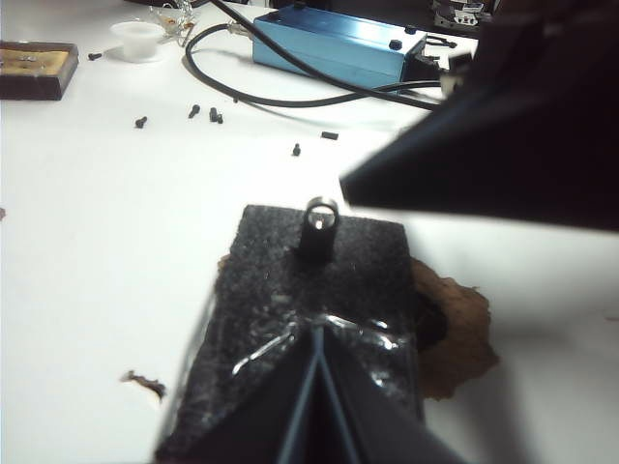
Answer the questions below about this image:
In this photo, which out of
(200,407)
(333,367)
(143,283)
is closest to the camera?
(333,367)

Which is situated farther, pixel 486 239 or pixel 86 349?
pixel 486 239

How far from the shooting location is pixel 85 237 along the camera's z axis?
199mm

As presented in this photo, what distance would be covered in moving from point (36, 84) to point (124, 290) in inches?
7.88

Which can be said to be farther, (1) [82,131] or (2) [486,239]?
(1) [82,131]

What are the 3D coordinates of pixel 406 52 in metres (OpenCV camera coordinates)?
(0.073, -0.149, 0.362)

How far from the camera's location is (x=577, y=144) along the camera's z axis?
94 millimetres

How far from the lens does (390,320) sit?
142 mm

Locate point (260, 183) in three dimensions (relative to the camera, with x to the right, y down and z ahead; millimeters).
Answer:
(-33, -29, 251)

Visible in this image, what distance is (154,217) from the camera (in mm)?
215

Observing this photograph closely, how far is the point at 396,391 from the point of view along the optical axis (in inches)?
4.87

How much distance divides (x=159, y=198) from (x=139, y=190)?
12mm

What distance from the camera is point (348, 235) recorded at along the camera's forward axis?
0.174m

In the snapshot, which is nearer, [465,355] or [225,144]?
[465,355]

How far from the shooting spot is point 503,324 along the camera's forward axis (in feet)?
0.623

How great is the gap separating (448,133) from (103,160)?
210 millimetres

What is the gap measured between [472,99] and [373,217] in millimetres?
132

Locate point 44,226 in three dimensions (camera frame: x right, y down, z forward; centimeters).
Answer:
(-12.5, -0.3, 20.1)

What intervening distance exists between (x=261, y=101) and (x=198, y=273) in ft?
0.591

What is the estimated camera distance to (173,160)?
0.258 metres

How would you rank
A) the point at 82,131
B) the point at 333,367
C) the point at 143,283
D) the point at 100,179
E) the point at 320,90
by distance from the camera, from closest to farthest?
the point at 333,367 → the point at 143,283 → the point at 100,179 → the point at 82,131 → the point at 320,90

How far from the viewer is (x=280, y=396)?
6.9cm

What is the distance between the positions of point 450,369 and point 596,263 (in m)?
0.116
